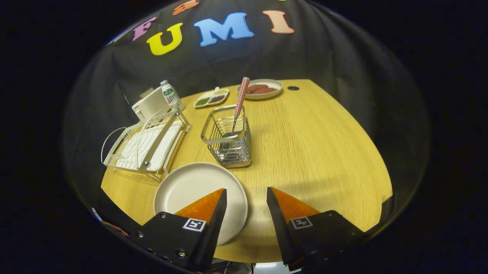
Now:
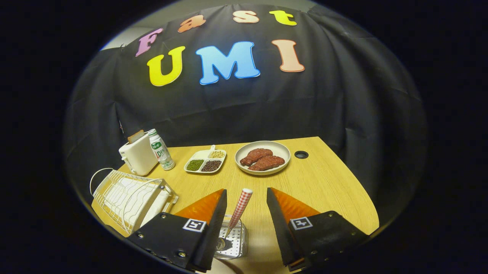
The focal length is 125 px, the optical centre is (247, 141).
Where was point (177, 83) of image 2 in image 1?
[178, 49]
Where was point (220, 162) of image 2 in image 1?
[224, 96]
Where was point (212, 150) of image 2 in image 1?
[216, 90]
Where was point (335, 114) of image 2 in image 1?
[326, 66]
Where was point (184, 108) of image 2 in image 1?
[187, 65]
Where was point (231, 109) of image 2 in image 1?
[230, 61]
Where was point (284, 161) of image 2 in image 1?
[278, 89]
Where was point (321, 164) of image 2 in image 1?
[313, 96]
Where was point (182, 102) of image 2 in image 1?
[185, 61]
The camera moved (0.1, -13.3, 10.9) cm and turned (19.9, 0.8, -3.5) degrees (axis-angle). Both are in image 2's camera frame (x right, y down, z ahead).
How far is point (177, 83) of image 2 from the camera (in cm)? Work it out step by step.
Match in image 1: (178, 49)
Lens distortion: too large to triangulate
Depth ≈ 58.0 cm
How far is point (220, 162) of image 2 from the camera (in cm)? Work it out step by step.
Match in image 1: (224, 96)
Lens distortion: too large to triangulate
Depth ≈ 45.9 cm
